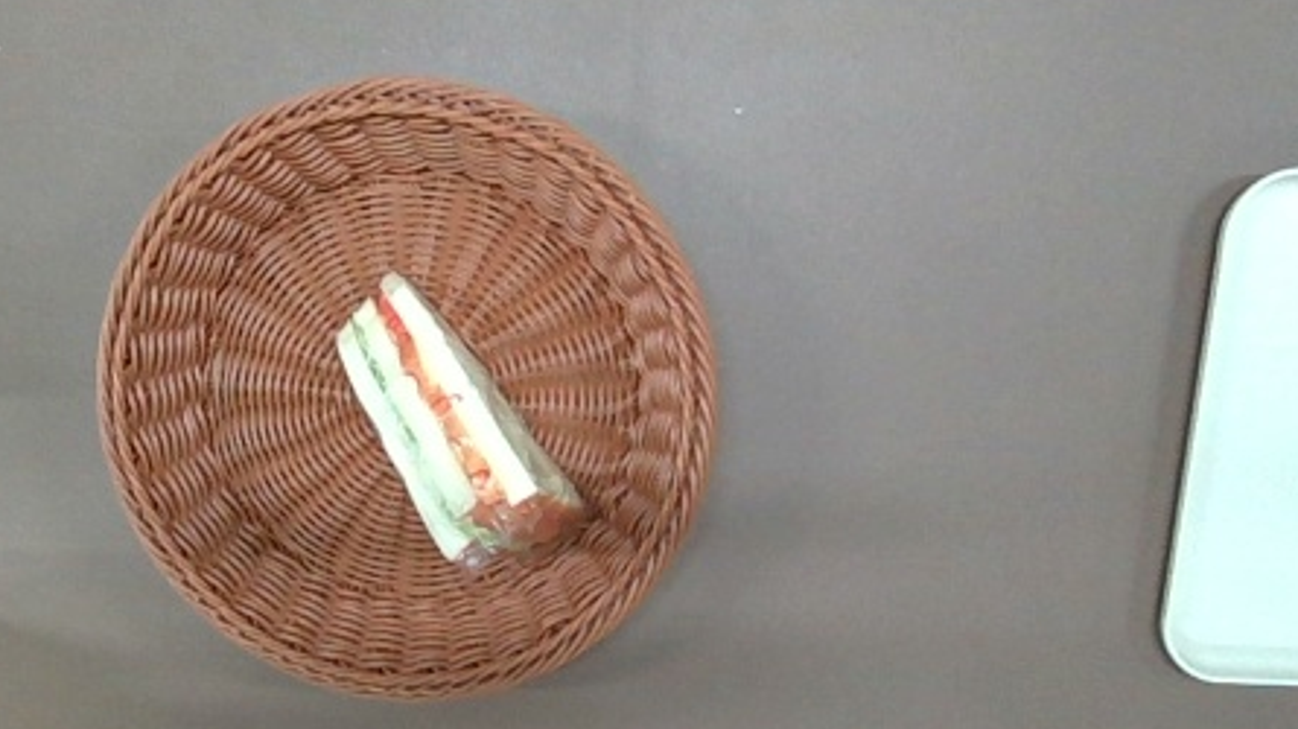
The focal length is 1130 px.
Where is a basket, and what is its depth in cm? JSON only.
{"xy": [220, 275], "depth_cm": 56.1}
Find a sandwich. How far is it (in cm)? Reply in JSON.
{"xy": [450, 427], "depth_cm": 49.1}
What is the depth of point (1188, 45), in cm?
54.7
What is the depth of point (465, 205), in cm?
55.6
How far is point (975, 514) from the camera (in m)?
0.593
